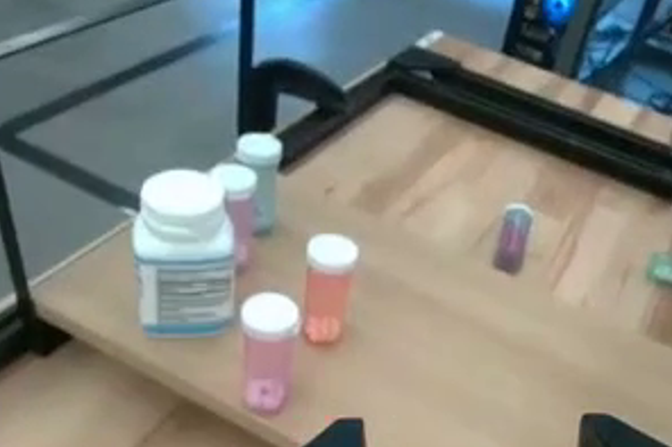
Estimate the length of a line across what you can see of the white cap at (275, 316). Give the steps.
True size ≈ 2.5 cm
Edge pixels: (241, 316), (298, 316)
Size in the image = 298 − 241 = 57 px
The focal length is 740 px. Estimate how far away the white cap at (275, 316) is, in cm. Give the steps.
Distance from the camera = focal length × true size ÷ size in the image = 740 × 2.5 ÷ 57 = 32.5 cm
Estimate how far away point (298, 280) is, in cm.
45.0
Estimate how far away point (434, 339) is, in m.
0.43
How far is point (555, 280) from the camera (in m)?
0.57
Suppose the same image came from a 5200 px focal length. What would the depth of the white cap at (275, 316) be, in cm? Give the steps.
Distance from the camera = focal length × true size ÷ size in the image = 5200 × 2.5 ÷ 57 = 228.1 cm
